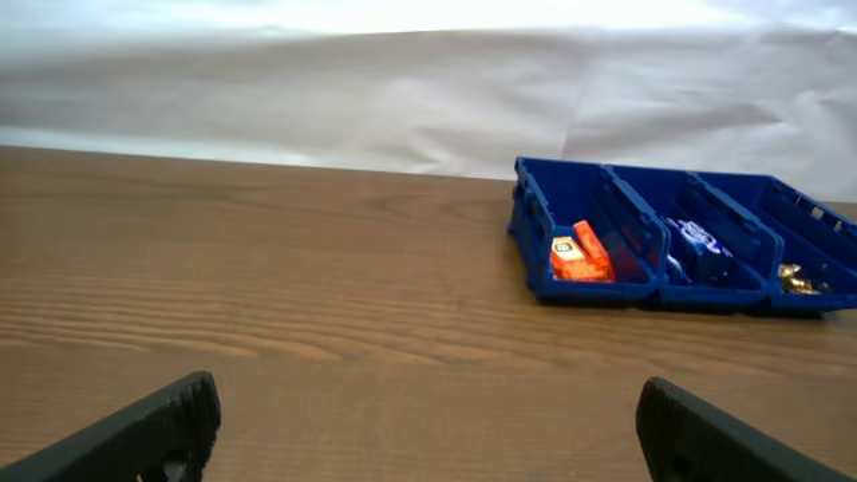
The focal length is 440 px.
The gap from the gripper tips to the orange candies at [580, 255] is around 13.7 inches.
